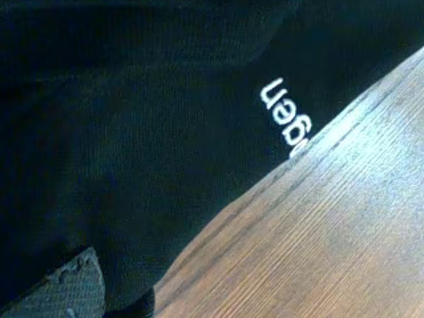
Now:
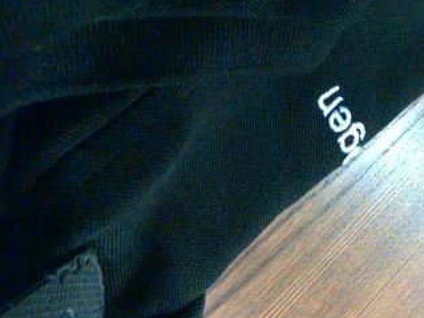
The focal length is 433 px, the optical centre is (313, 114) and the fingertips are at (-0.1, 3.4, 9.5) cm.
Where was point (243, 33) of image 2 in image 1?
[175, 24]
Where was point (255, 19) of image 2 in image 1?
[186, 9]
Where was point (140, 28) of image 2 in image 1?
[63, 17]
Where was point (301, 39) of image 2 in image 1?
[236, 30]
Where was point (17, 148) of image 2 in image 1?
out of view
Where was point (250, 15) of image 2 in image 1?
[181, 5]
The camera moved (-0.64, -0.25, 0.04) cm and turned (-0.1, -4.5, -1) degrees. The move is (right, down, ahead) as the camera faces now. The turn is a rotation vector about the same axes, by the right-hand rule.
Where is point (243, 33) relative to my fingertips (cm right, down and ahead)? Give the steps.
Same point in image 1: (175, 24)
Lens distortion: small
Corrected for the turn = (175, 24) rotated by (0.1, 4.5, 1) degrees = (213, 23)
Shift in x = 213 − 243 = -30 px
Pixels from centre = 213 − 313 = -100 px
Depth = (focal length × move right − pixels from centre × move ahead) ÷ shift = (433 × (-0.64) − (-100) × 0.04) ÷ (-30) = (-277.12 − (-4)) ÷ (-30) = -273.12 ÷ (-30) = 9.1 cm
Right of the camera = (x − centre x) × depth ÷ focal length = (243 − 313) × 9.1 ÷ 433 = -1.5 cm
Down from the camera = (y − centre y) × depth ÷ focal length = (33 − 114) × 9.1 ÷ 433 = -1.7 cm
From the fingertips = (right, down, depth) − fingertips = (-1.5, -1.7, 9.1) − (-0.1, 3.4, 9.5) = (-1.4, -5.1, -0.4) cm
Between the fingers? no
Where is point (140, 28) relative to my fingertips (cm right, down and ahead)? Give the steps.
Same point in image 1: (63, 17)
Lens distortion: small
Corrected for the turn = (63, 17) rotated by (0.1, 4.5, 1) degrees = (108, 16)
Shift in x = 108 − 140 = -32 px
Pixels from centre = 108 − 313 = -205 px
Depth = (focal length × move right − pixels from centre × move ahead) ÷ shift = (433 × (-0.64) − (-205) × 0.04) ÷ (-32) = (-277.12 − (-8.2)) ÷ (-32) = -268.92 ÷ (-32) = 8.4 cm
Right of the camera = (x − centre x) × depth ÷ focal length = (140 − 313) × 8.4 ÷ 433 = -3.4 cm
Down from the camera = (y − centre y) × depth ÷ focal length = (28 − 114) × 8.4 ÷ 433 = -1.7 cm
From the fingertips = (right, down, depth) − fingertips = (-3.4, -1.7, 8.4) − (-0.1, 3.4, 9.5) = (-3.3, -5.1, -1.1) cm
Between the fingers? no
